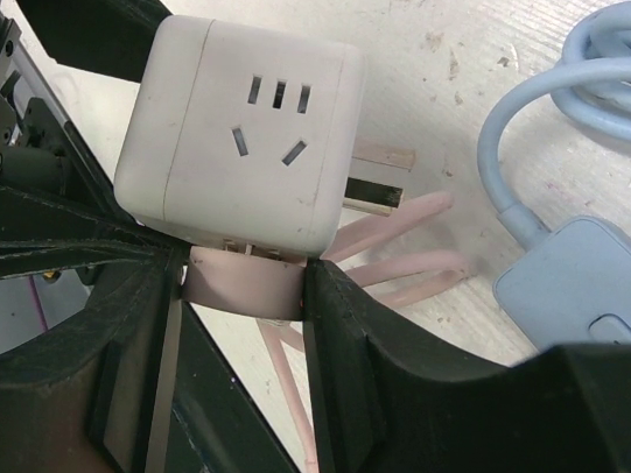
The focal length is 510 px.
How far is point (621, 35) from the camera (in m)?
0.155
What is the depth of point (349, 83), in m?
0.127
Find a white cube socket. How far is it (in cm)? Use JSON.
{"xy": [238, 143], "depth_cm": 12.5}
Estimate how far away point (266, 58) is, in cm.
12.9
